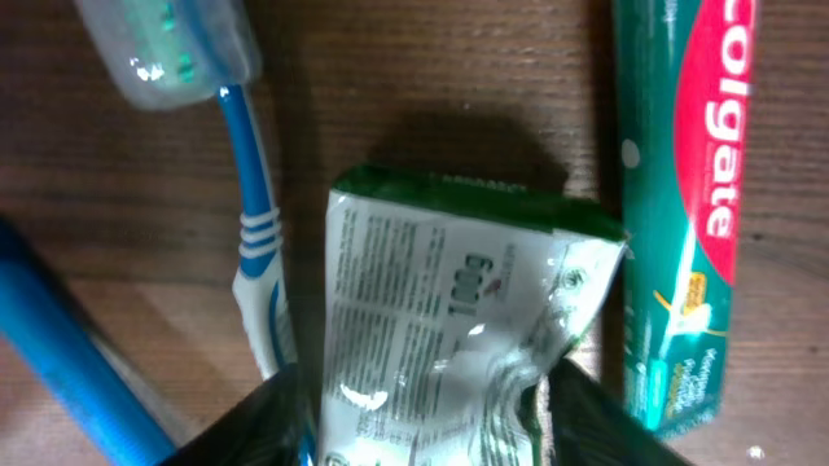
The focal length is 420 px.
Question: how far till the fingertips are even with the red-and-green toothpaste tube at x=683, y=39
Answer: 0.7 cm

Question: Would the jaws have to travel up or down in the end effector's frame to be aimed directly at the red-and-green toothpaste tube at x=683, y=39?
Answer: up

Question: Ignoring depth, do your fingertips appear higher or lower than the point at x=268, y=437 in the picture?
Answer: higher

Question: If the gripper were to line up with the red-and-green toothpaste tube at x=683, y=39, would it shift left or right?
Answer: right

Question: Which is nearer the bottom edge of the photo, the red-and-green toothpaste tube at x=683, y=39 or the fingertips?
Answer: the fingertips

